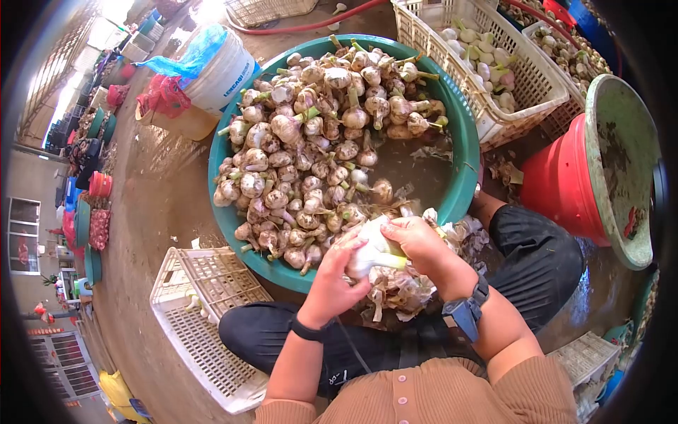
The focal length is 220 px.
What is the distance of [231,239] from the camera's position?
54.9 centimetres

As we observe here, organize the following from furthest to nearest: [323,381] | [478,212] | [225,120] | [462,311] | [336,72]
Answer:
[225,120] > [478,212] > [336,72] > [323,381] > [462,311]

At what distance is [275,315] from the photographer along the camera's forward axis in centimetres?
40.9

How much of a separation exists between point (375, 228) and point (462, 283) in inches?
6.16

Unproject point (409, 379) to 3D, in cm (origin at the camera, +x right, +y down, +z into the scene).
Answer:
(10.3, 23.1, 22.5)

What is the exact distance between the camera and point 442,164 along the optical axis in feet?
1.569

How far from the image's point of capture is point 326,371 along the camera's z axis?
350 mm

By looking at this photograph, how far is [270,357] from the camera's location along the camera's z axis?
36.1 cm

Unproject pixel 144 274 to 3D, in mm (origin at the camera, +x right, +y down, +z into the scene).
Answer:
(-1356, 424, 1040)

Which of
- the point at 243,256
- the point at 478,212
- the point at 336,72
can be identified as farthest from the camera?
the point at 243,256

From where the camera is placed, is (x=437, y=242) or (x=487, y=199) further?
(x=487, y=199)

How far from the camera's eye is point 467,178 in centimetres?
41.0

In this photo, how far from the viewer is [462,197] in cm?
41.0

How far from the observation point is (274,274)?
0.502m

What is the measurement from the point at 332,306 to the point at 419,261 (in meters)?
0.138

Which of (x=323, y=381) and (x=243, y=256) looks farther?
(x=243, y=256)

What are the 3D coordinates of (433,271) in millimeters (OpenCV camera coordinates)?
(138, 79, 276)

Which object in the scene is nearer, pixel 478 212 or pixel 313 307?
pixel 313 307

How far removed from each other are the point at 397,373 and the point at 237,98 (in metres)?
0.824

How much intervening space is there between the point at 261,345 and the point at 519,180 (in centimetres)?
83.9

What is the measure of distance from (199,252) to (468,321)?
28.69 inches

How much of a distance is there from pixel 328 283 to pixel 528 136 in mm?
869

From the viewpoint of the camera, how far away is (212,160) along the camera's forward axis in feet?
1.936
